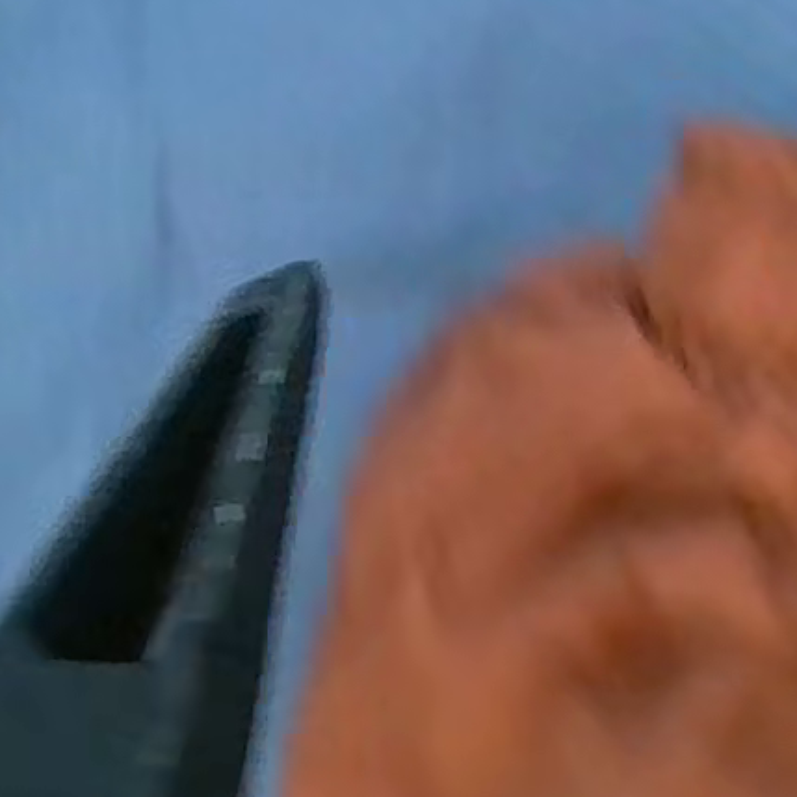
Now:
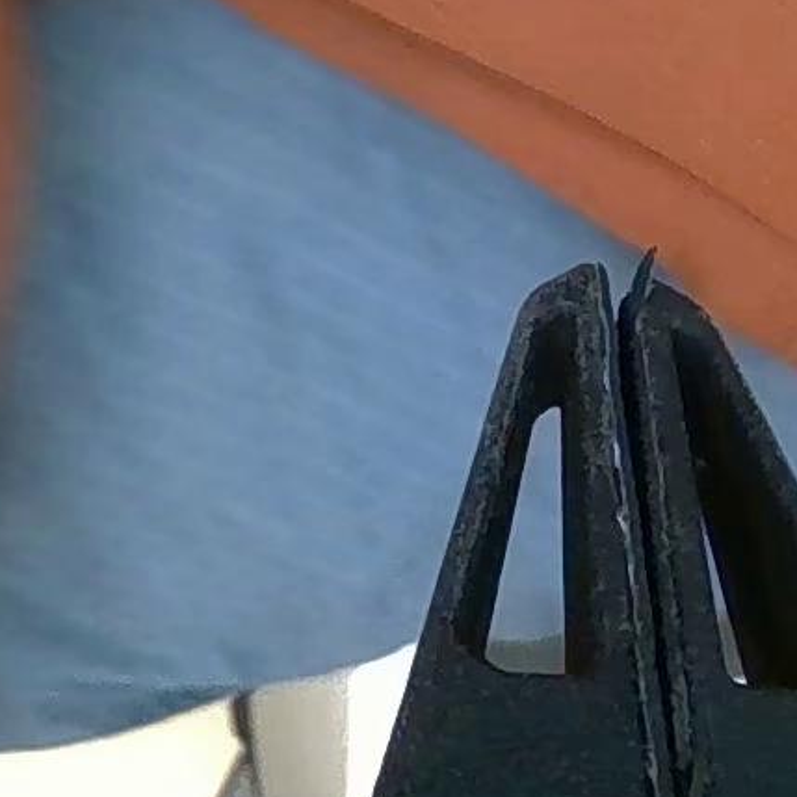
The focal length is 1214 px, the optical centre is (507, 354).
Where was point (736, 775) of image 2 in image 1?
on the gripper
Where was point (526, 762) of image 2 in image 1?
on the gripper
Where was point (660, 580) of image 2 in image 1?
on the gripper
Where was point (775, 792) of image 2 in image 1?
on the gripper
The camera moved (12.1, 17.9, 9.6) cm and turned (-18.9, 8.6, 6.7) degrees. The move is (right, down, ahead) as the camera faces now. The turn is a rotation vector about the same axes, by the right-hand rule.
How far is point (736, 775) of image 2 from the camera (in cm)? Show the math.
Same point in image 1: it moves with the camera, so can't triangulate
Depth by eye ≈ 7.5 cm
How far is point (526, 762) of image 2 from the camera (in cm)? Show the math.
Same point in image 1: it moves with the camera, so can't triangulate
Depth by eye ≈ 7.5 cm
